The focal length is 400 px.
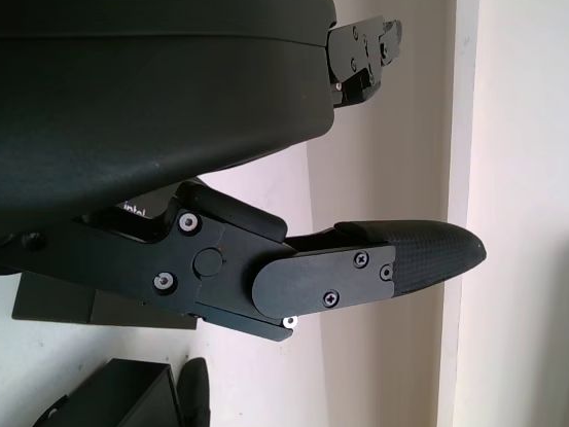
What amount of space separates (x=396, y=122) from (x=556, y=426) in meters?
0.59

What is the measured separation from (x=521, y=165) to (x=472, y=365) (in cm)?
33.8

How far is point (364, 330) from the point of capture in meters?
0.67

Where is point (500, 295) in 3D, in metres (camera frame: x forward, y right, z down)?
(0.611, 0.337, 0.128)

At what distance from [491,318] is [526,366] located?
0.366 feet

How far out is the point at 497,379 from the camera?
65.6 cm

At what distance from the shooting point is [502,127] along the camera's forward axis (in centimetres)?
54.0

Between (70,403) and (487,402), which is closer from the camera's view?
(70,403)

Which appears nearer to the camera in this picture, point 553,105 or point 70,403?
point 70,403

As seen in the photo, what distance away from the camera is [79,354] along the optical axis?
8.25 inches

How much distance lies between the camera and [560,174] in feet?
1.80

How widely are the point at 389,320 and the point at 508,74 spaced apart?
403 millimetres

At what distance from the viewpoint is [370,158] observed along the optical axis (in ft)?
2.01

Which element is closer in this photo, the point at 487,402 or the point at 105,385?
the point at 105,385

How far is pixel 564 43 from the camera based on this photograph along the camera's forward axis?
501 mm

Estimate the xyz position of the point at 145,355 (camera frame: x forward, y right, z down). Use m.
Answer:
(0.264, -0.090, 0.093)

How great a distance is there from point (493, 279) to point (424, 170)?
200mm

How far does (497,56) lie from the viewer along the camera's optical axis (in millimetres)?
516

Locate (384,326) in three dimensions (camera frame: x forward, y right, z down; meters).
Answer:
(0.662, 0.166, 0.188)

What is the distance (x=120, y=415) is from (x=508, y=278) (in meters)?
0.59

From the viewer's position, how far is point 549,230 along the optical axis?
0.57 metres
